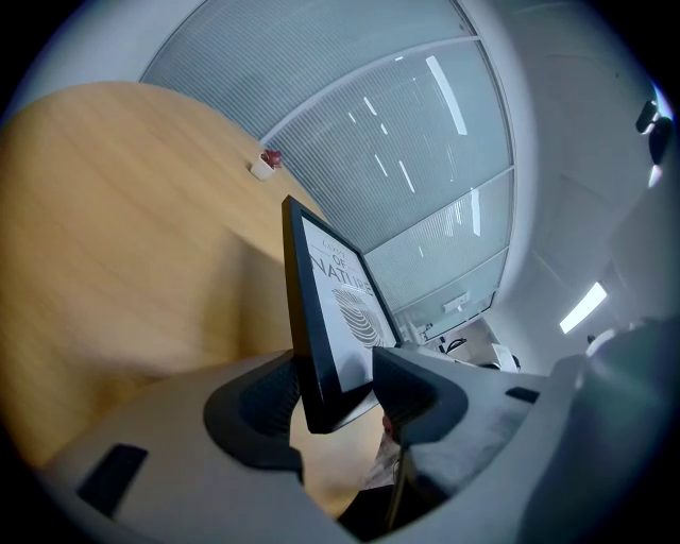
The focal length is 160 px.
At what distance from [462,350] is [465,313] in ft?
3.258

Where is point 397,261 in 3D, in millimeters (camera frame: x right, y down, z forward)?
(562, -98, 1476)

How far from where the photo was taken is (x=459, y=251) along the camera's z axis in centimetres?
147.4

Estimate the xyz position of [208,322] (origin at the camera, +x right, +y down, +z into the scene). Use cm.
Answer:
(-12.2, 4.7, 12.3)

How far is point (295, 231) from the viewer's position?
13.9 centimetres

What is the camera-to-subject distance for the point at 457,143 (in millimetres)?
801

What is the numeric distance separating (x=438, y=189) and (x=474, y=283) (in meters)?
1.679

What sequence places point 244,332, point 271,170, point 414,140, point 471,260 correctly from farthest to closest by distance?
point 471,260, point 414,140, point 271,170, point 244,332

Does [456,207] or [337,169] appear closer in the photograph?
[337,169]

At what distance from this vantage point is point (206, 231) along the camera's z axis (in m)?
0.166

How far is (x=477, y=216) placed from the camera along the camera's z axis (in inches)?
47.45

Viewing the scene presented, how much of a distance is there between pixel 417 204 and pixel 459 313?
2.489m

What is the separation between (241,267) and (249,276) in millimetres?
16

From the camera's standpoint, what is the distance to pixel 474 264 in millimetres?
1640

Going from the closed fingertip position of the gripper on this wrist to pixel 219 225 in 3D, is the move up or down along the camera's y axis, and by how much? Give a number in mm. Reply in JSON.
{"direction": "up", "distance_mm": 118}

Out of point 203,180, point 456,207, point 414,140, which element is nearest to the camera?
point 203,180

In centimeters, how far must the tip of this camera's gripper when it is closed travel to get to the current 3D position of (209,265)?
17.0

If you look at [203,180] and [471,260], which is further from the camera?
[471,260]

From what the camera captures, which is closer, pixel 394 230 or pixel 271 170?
pixel 271 170

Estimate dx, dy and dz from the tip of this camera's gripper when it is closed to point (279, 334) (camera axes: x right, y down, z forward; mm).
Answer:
(-83, 26, 82)

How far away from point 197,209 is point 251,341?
182mm

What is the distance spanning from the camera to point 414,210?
1145mm

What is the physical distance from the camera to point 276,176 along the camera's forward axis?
1.580 ft

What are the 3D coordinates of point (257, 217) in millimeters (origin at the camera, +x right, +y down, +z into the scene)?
(-156, -106, 281)

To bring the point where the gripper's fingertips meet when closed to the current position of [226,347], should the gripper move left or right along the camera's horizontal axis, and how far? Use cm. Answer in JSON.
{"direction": "left", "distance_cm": 11.4}

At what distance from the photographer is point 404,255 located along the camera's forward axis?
4.699 feet

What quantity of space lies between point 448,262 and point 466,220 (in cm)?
50.8
